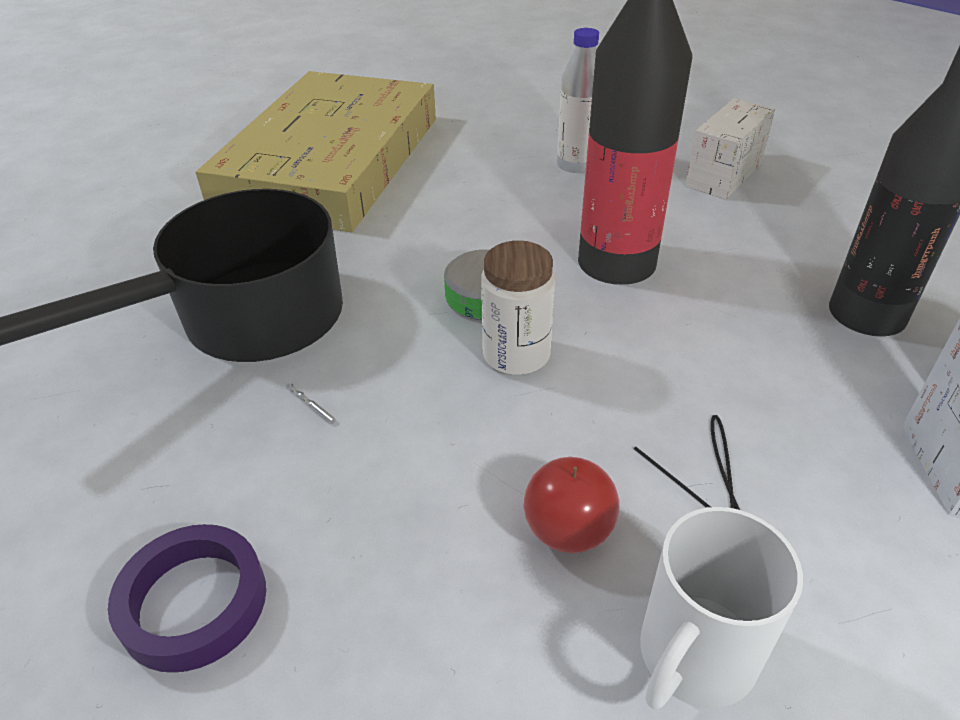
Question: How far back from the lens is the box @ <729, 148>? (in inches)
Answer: 35.6 in

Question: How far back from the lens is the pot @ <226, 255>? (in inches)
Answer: 32.6 in

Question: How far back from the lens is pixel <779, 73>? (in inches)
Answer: 48.3 in

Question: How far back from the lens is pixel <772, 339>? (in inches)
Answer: 29.5 in

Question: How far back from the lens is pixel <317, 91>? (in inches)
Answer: 42.3 in

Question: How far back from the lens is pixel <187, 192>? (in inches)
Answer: 38.6 in

